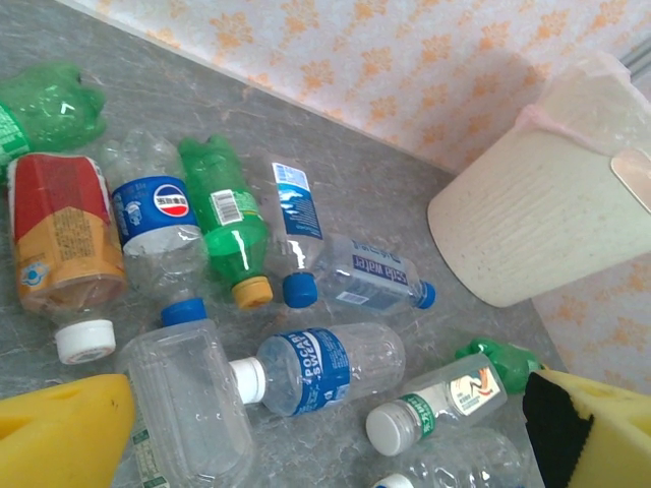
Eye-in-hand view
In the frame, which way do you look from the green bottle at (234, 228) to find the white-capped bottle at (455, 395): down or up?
Down
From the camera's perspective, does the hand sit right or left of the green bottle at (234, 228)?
Right
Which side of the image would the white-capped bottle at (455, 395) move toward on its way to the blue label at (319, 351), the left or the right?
Left
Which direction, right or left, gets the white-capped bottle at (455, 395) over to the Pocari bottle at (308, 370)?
Left
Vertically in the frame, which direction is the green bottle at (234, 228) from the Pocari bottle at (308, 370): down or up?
Up
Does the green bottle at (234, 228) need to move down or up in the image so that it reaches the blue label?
Down
